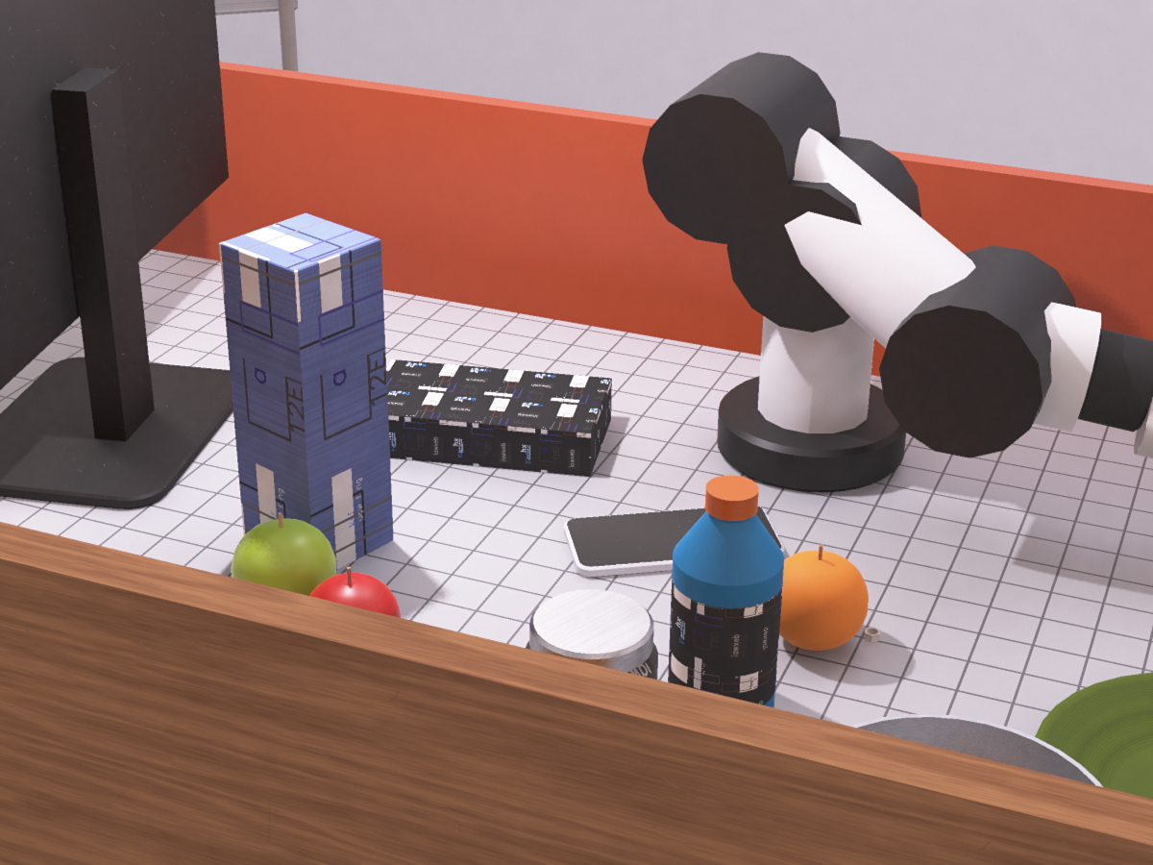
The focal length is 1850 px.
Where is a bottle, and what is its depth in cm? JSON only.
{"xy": [726, 598], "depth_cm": 104.1}
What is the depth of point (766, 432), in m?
1.354
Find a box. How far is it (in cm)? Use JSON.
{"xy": [310, 380], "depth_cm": 116.8}
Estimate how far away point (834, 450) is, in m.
1.331
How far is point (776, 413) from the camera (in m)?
1.362
